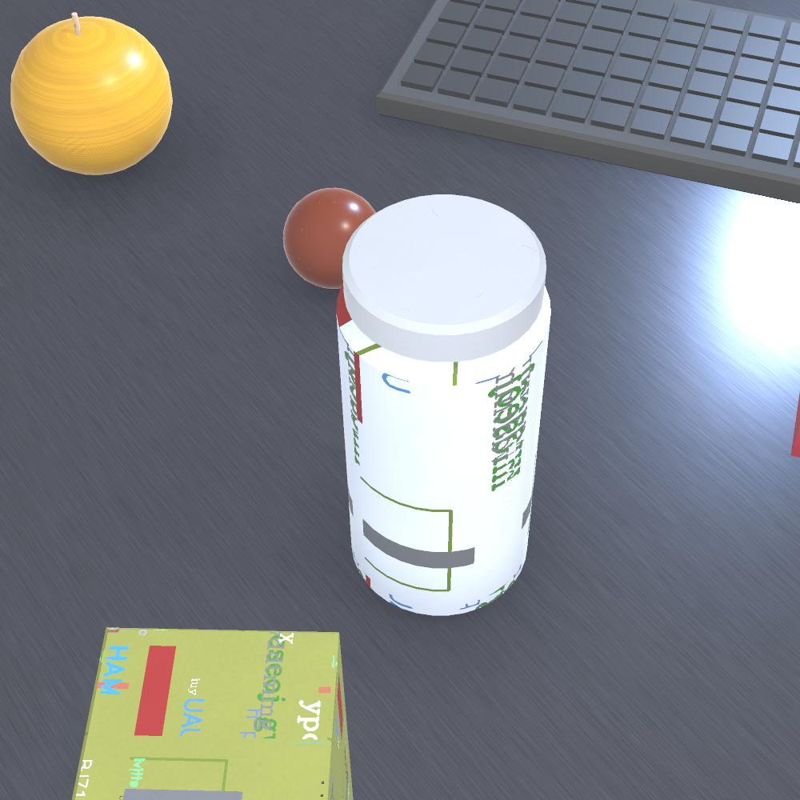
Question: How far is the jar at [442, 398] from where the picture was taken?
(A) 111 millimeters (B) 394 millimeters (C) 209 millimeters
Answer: B

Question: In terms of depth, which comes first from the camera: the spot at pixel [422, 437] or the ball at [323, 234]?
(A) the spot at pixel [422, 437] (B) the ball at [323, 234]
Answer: A

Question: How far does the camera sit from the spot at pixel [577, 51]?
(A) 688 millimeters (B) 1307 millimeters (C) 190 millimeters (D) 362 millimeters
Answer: A

